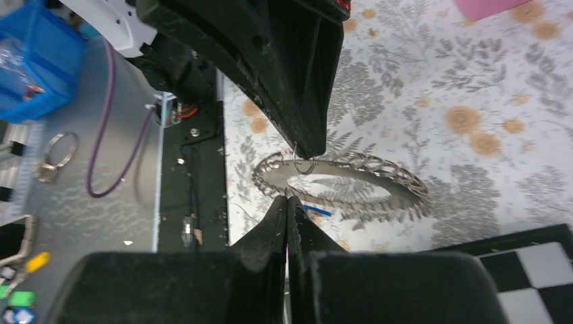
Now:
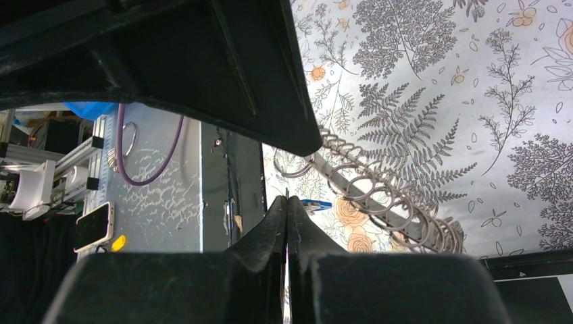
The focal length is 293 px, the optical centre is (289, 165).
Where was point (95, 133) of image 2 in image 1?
[13, 139]
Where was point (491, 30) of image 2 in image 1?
[405, 105]
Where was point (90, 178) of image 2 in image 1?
[2, 187]
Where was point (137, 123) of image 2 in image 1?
[79, 134]
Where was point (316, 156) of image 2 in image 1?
[278, 180]
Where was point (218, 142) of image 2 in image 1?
[181, 161]
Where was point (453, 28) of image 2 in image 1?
[382, 99]
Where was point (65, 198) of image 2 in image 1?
out of view
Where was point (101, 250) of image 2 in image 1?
[10, 270]
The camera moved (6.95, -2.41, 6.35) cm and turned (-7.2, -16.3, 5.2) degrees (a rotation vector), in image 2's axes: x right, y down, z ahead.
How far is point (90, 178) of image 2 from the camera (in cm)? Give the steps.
In image 1: (2, 187)
Lens distortion: small
Corrected for the turn = (2, 187) rotated by (7.2, 16.3, -5.2) degrees = (134, 167)
Disparity in x = 134 − 90 = 44 px
Pixels from centre = 134 − 289 = -155 px
Depth = (focal length × move right − pixels from centre × move ahead) ÷ disparity = (293 × 6.95 − (-155) × 6.35) ÷ 44 = (2036.35 − (-984.25)) ÷ 44 = 3020.6 ÷ 44 = 68.6 cm
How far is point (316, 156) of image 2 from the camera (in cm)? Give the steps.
In image 1: (278, 180)
Lens distortion: small
Corrected for the turn = (278, 180) rotated by (7.2, 16.3, -5.2) degrees = (363, 140)
Disparity in x = 363 − 316 = 47 px
Pixels from centre = 363 − 289 = 74 px
Depth = (focal length × move right − pixels from centre × move ahead) ÷ disparity = (293 × 6.95 − 74 × 6.35) ÷ 47 = (2036.35 − 469.9) ÷ 47 = 1566.45 ÷ 47 = 33.3 cm
